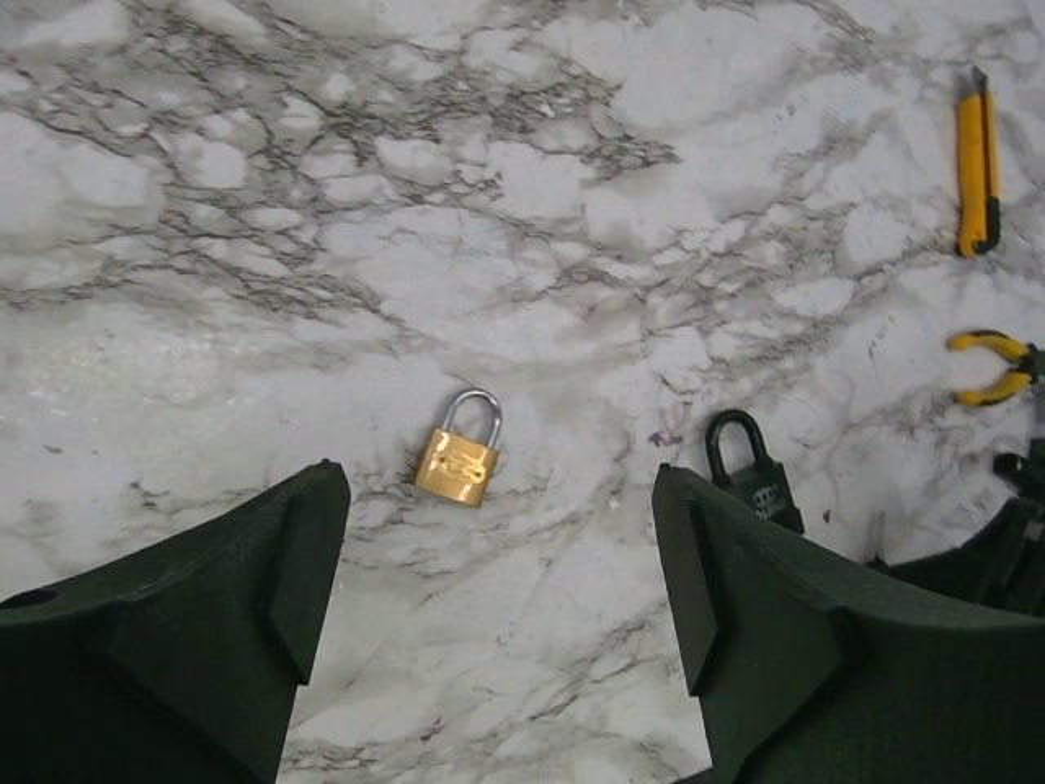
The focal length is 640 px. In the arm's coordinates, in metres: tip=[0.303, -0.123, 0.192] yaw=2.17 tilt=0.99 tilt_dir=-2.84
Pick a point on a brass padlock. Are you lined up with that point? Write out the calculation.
Brass padlock: at (454, 469)
Where the gripper would land if it went straight down: (362, 456)
Error right in the image ≈ 0.043 m
Error up in the image ≈ -0.006 m
Image right, in the arm's axes = (cos(yaw), sin(yaw)) = (cos(2.17), sin(2.17)) = (-0.564, 0.826)
Image up, in the arm's axes = (-sin(yaw), cos(yaw)) = (-0.826, -0.564)
Move = error right * image right + error up * image up = 0.043 * (-0.564, 0.826) + (-0.006) * (-0.826, -0.564) = (-0.019, 0.039) m
Goal = tip + move = (0.303, -0.123) + (-0.019, 0.039) = (0.284, -0.084) m
Distance to move = sqrt((-0.019)^2 + 0.039^2) = 0.043 m
Lined up (within 0.02 m)? 0.043 >= 0.02, so no
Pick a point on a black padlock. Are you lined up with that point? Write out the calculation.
Black padlock: at (760, 485)
Where the gripper would land if it went straight down: (362, 456)
Error right in the image ≈ 0.227 m
Error up in the image ≈ -0.018 m
Image right, in the arm's axes = (cos(yaw), sin(yaw)) = (cos(2.17), sin(2.17)) = (-0.564, 0.826)
Image up, in the arm's axes = (-sin(yaw), cos(yaw)) = (-0.826, -0.564)
Move = error right * image right + error up * image up = 0.227 * (-0.564, 0.826) + (-0.018) * (-0.826, -0.564) = (-0.113, 0.198) m
Goal = tip + move = (0.303, -0.123) + (-0.113, 0.198) = (0.190, 0.075) m
Distance to move = sqrt((-0.113)^2 + 0.198^2) = 0.228 m
Lined up (within 0.02 m)? 0.228 >= 0.02, so no
